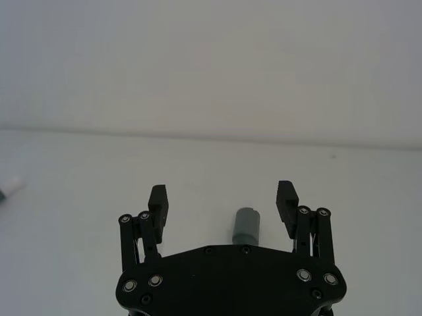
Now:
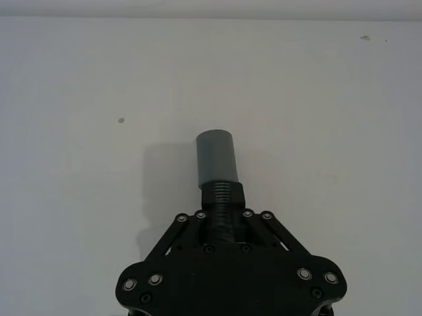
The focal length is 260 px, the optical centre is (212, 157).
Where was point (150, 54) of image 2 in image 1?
[185, 166]
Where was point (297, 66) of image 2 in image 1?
[286, 178]
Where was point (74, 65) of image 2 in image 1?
[134, 170]
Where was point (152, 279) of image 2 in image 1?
on the gripper
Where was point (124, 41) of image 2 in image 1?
[168, 157]
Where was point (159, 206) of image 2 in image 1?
hidden
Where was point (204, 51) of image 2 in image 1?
[222, 166]
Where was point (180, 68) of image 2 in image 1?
[206, 176]
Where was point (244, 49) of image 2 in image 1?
[250, 166]
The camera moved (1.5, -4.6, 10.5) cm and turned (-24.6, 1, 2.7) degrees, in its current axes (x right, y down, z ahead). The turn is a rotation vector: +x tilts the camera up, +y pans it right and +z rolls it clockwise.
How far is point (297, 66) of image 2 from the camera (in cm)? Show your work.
Same point in image 1: (286, 178)
Lens distortion: small
Corrected for the turn = (286, 178) rotated by (24.6, -1, -2.7) degrees = (284, 59)
Shift in x = 284 - 297 = -13 px
Pixels from centre = 284 - 212 = 72 px
Depth = (focal length · move right - pixels from centre · move ahead) / shift = (260 · 1.5 - 72 · 10.5) / (-13) = (390 - 756) / (-13) = -366 / (-13) = 28.2 cm
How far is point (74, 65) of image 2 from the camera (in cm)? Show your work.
Same point in image 1: (134, 170)
Lens distortion: small
Corrected for the turn = (134, 170) rotated by (24.6, -1, -2.7) degrees = (121, 57)
Shift in x = 121 - 74 = 47 px
Pixels from centre = 121 - 212 = -91 px
Depth = (focal length · move right - pixels from centre · move ahead) / shift = (260 · 1.5 - (-91) · 10.5) / 47 = (390 - (-955.5)) / 47 = 1345.5 / 47 = 28.6 cm
